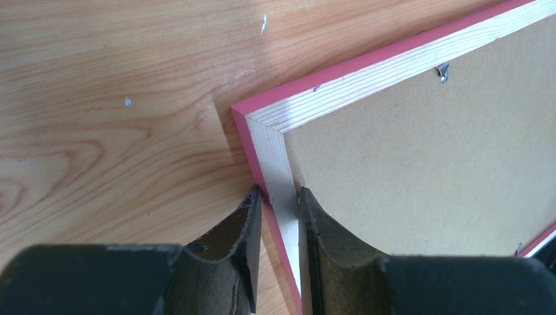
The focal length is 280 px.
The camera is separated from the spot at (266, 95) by 5.1 inches.
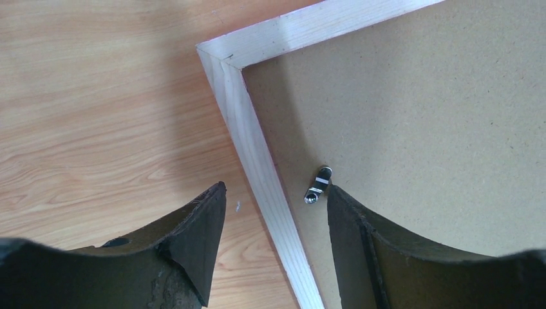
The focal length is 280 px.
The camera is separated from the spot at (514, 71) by 5.6 inches.
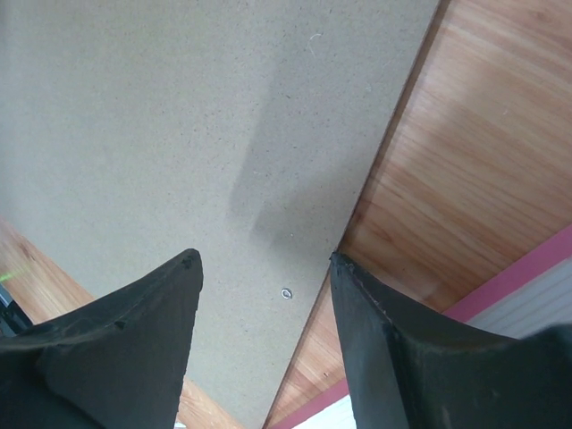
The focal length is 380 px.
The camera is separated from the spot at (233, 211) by 6.6 inches.
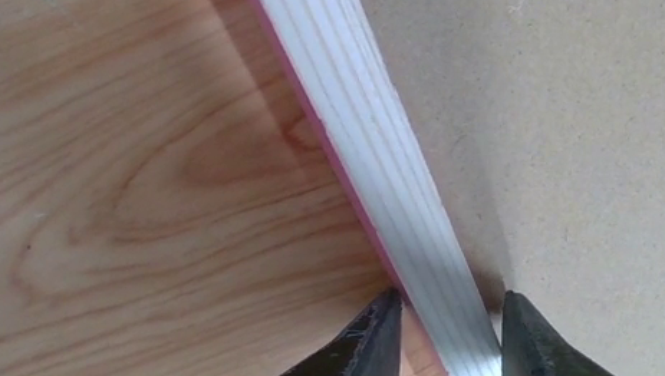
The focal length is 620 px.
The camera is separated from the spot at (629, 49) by 5.2 inches.
